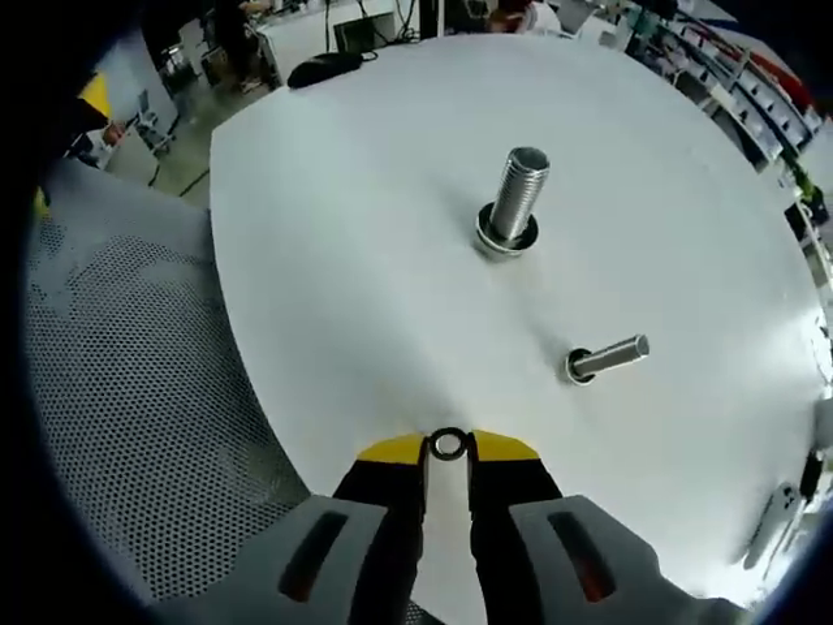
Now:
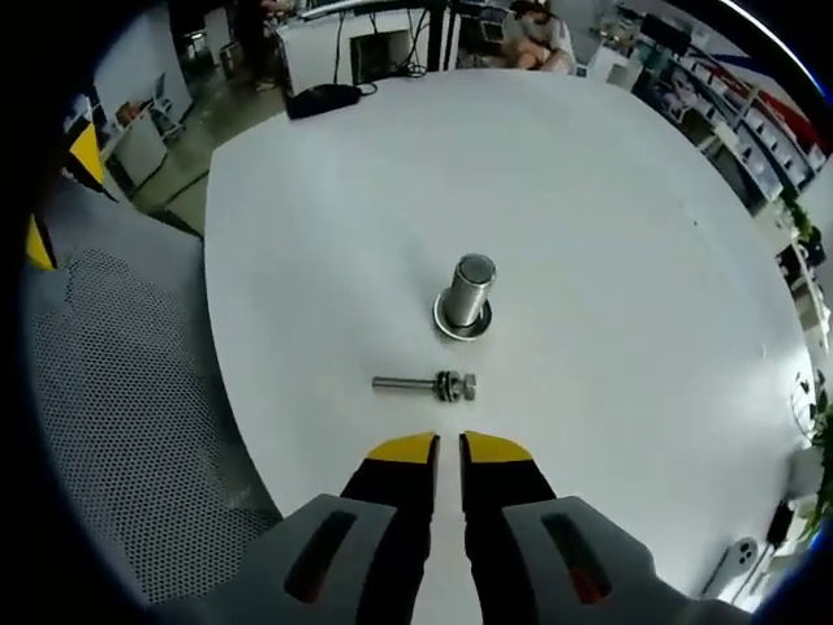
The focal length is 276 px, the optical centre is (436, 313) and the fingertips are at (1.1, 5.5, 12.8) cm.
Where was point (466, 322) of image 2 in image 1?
[514, 232]
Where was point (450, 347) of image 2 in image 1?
[497, 266]
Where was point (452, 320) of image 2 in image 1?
[498, 231]
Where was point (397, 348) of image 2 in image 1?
[438, 272]
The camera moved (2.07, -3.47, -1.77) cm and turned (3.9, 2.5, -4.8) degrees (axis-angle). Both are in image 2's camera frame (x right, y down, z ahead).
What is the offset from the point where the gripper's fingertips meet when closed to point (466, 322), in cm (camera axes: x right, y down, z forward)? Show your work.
In image 1: (514, 232)
Lens distortion: small
Without the rotation = (514, 232) rotated by (-3.9, -2.5, 4.8) degrees = (506, 259)
Disparity in y = 259 - 322 = -63 px
Pixels from centre = 259 - 313 = -54 px
Depth = (focal length · move down - pixels from centre · move ahead) / disparity = (276 · (-3.47) - (-54) · (-1.77)) / (-63) = (-957.72 - 95.58) / (-63) = -1053.3 / (-63) = 16.7 cm
Right of the camera = (x - centre x) · depth / focal length = (466 - 436) · 16.7 / 276 = 1.8 cm
Down from the camera = (y - centre y) · depth / focal length = (322 - 313) · 16.7 / 276 = 0.5 cm
Offset = (right, down, depth) - fingertips = (1.8, 0.5, 16.7) - (1.1, 5.5, 12.8) = (0.7, -5.0, 3.9) cm
Is that point where the fingertips would close? no
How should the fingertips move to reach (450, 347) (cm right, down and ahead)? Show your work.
In image 1: (497, 266)
Lens distortion: small
Without the rotation = (497, 266) rotated by (-3.9, -2.5, 4.8) degrees = (487, 290)
Disparity in y = 290 - 347 = -57 px
Pixels from centre = 290 - 313 = -23 px
Depth = (focal length · move down - pixels from centre · move ahead) / disparity = (276 · (-3.47) - (-23) · (-1.77)) / (-57) = (-957.72 - 40.71) / (-57) = -998.43 / (-57) = 17.5 cm
Right of the camera = (x - centre x) · depth / focal length = (450 - 436) · 17.5 / 276 = 0.9 cm
Down from the camera = (y - centre y) · depth / focal length = (347 - 313) · 17.5 / 276 = 2.2 cm
Offset = (right, down, depth) - fingertips = (0.9, 2.2, 17.5) - (1.1, 5.5, 12.8) = (-0.2, -3.3, 4.7) cm
Is that point where the fingertips would close? no
